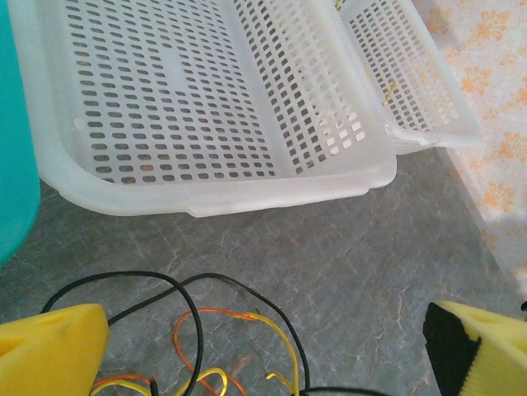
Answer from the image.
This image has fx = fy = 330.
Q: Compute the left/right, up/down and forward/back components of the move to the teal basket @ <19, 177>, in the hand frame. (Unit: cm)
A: 8.3 cm to the left, 3.1 cm up, 3.0 cm forward.
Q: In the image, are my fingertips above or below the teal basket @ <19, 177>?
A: Below.
